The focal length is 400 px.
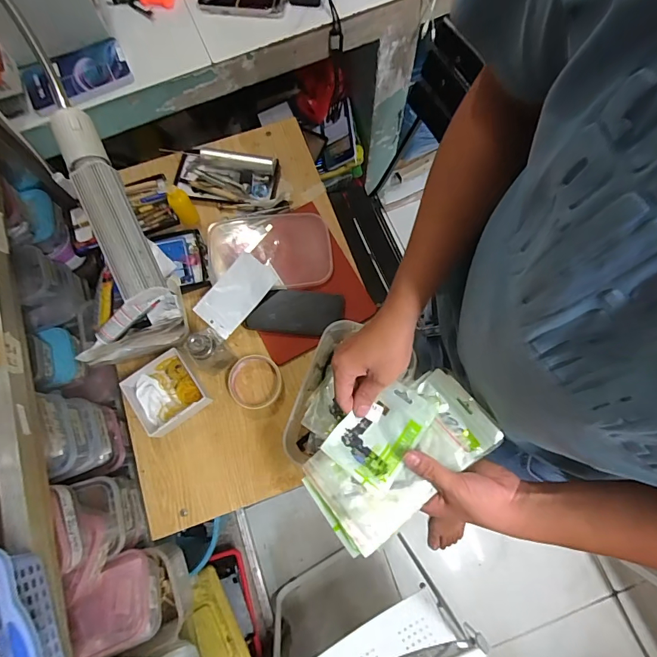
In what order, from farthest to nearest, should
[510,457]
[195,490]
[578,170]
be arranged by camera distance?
[195,490], [510,457], [578,170]

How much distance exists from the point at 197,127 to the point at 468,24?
1.02m

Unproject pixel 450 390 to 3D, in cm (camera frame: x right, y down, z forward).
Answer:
(14.2, 7.2, 46.8)

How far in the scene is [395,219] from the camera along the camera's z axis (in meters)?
1.48

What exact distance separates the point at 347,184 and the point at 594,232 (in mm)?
1076

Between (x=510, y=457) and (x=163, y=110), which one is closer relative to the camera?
(x=510, y=457)

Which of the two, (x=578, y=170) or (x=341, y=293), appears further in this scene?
(x=341, y=293)

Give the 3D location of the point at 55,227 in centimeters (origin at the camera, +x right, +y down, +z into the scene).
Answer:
(-50.5, -18.7, 74.1)

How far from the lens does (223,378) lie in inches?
26.40

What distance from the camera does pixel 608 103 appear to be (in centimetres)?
20.0

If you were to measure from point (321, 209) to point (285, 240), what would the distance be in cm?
9.2

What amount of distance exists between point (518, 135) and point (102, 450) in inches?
30.23

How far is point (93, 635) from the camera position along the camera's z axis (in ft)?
1.95

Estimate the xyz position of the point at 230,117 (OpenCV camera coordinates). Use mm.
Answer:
(-282, -607, 1143)

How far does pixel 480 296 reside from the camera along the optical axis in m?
0.39

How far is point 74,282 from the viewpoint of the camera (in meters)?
0.78

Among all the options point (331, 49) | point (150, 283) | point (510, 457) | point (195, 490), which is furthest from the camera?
point (331, 49)

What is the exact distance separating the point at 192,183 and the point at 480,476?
2.234ft

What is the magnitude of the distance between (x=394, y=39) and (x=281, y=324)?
2.125ft

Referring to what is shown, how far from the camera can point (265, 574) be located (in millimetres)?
1179

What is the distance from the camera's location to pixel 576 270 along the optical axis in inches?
9.45

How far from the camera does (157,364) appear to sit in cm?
65.0

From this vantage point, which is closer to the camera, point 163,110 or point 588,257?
point 588,257
